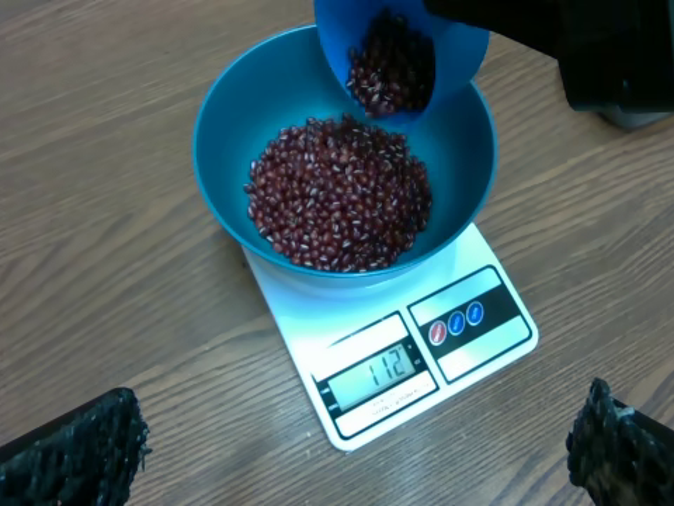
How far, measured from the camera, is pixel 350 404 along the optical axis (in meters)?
0.276

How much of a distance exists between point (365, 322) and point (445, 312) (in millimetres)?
53

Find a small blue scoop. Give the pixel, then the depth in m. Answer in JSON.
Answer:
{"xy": [399, 56], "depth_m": 0.216}

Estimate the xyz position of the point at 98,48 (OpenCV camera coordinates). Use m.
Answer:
(-0.210, -0.181, 0.415)

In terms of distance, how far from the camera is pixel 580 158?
0.361m

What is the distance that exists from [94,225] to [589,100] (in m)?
0.341

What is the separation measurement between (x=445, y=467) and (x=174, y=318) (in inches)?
7.92

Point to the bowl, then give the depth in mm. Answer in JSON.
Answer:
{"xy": [219, 141], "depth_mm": 273}

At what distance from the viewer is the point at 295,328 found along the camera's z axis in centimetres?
29.1

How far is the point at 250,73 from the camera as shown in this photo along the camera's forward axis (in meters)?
0.280

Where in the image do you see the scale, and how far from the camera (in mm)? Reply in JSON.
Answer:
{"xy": [469, 274], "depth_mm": 302}

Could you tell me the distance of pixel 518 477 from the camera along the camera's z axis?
0.891 ft

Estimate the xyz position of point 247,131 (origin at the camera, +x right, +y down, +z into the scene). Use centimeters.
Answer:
(-5.7, -7.8, 29.7)

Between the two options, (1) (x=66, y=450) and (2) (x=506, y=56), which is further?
(2) (x=506, y=56)

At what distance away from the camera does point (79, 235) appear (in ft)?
1.124

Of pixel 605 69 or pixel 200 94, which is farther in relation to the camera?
pixel 200 94

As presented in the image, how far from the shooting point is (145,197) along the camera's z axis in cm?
35.5

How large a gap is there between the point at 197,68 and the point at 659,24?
0.391 meters

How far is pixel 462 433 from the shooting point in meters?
0.282

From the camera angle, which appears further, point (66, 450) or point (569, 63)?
point (569, 63)
